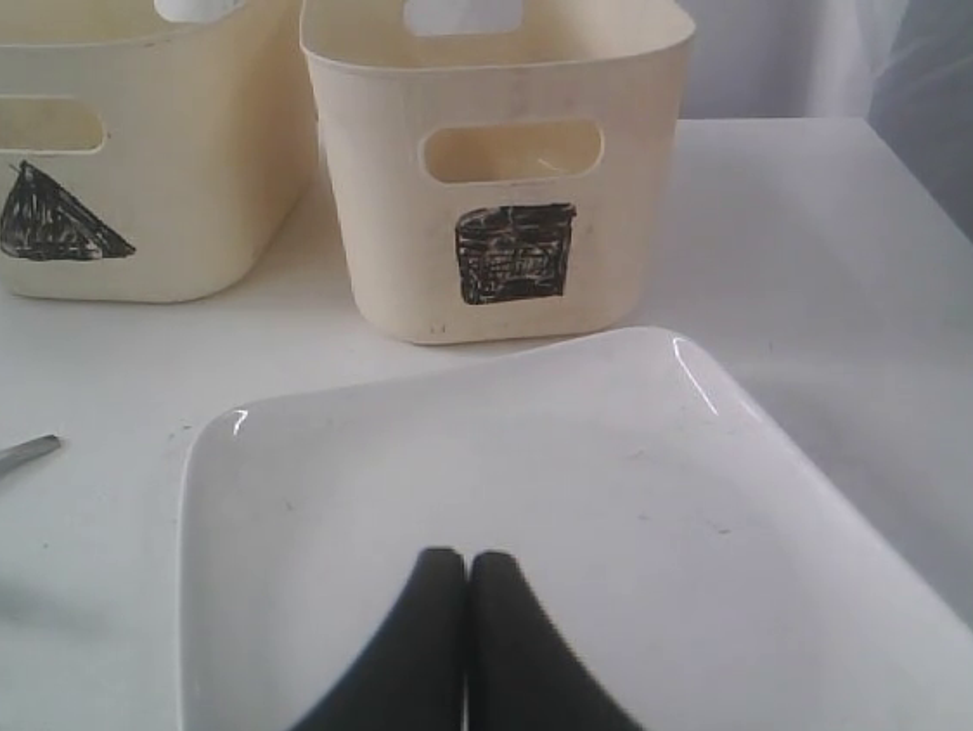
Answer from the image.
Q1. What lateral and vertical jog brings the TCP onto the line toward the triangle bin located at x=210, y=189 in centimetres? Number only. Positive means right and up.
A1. [-13.7, 0.4]

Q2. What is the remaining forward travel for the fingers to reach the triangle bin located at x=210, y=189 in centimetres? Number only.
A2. 38.2

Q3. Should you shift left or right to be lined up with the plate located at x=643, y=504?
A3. right

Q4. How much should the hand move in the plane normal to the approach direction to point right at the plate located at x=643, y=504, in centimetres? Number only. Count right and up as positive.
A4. [7.8, -10.5]

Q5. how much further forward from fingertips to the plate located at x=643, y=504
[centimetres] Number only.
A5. 21.8

